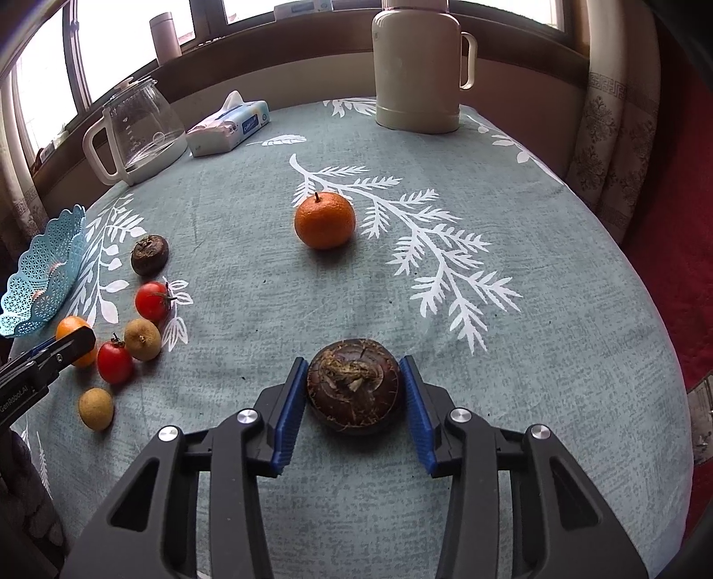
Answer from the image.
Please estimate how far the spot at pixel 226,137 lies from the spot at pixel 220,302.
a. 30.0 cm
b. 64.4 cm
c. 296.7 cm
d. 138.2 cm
a. 30.0 cm
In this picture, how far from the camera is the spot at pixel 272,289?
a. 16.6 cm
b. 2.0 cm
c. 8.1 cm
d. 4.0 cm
a. 16.6 cm
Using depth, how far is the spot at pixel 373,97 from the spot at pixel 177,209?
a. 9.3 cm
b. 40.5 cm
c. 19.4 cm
b. 40.5 cm
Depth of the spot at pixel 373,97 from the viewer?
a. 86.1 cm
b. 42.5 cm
b. 42.5 cm
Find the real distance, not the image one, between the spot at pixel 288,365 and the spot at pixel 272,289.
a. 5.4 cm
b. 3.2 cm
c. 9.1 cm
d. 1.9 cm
a. 5.4 cm
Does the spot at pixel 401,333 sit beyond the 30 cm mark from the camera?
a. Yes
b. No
b. No
